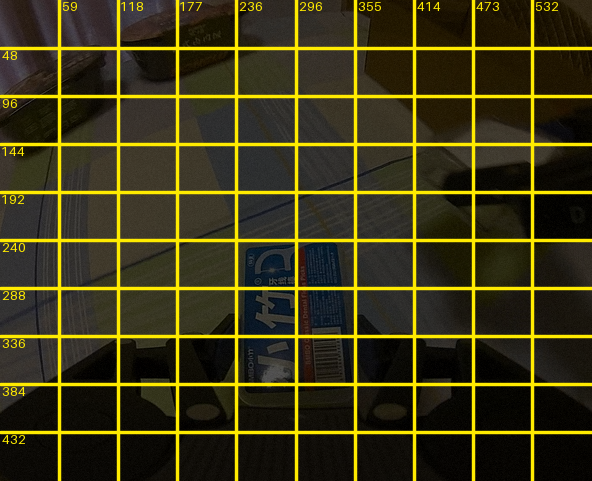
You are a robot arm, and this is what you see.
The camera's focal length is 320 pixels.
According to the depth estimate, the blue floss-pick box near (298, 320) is 140 mm from the camera.
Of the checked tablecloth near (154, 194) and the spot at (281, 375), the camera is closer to the spot at (281, 375).
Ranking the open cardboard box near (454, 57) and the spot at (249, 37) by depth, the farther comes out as the spot at (249, 37).
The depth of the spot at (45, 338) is 224 mm.
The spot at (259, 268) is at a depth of 156 mm.
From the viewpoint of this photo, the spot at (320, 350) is 131 mm away.
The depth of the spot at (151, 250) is 273 mm.
